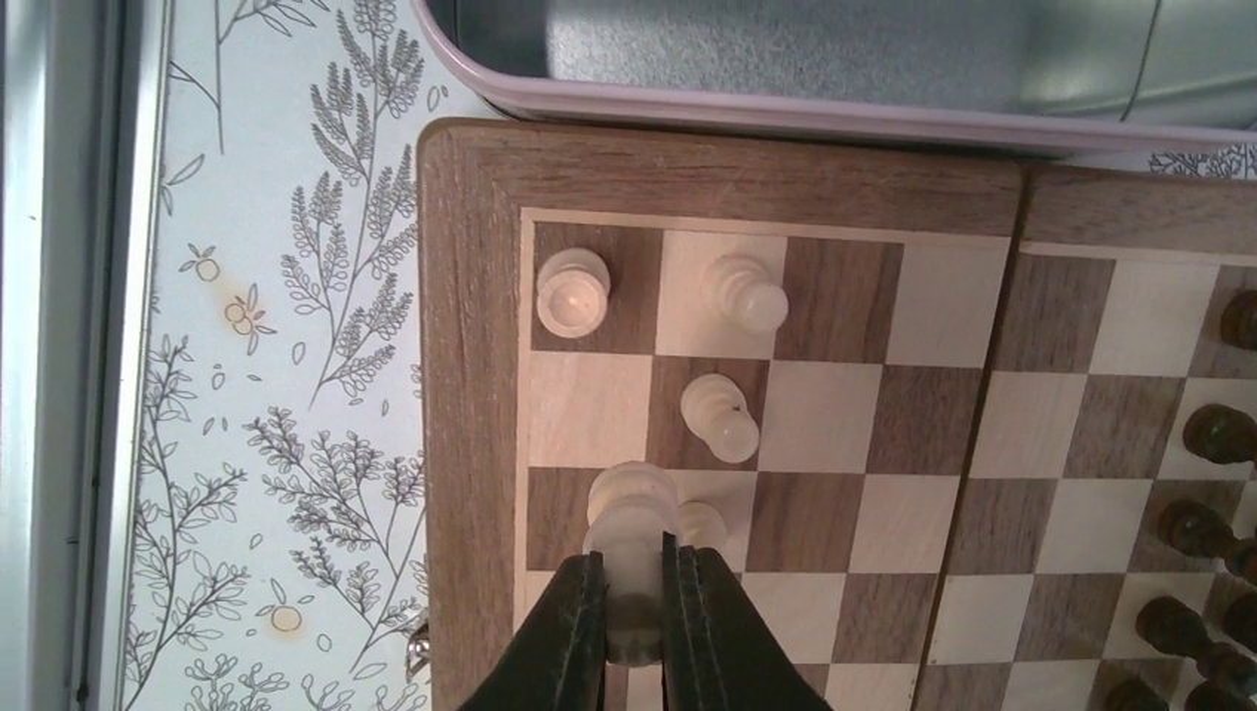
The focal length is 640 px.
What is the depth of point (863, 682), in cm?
19.0
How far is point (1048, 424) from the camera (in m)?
0.172
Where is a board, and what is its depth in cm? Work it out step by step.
Pixel: (901, 504)
Edge pixels: (425, 414), (1178, 419)
Apparent size = sqrt((1178 - 425)**2 + (419 - 414)**2) = 753 px
Real size ~ 20.5 cm
Distance from the camera = focal length * real size / apparent size = 640 * 20.5 / 753 = 17.4 cm
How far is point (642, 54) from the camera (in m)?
0.158
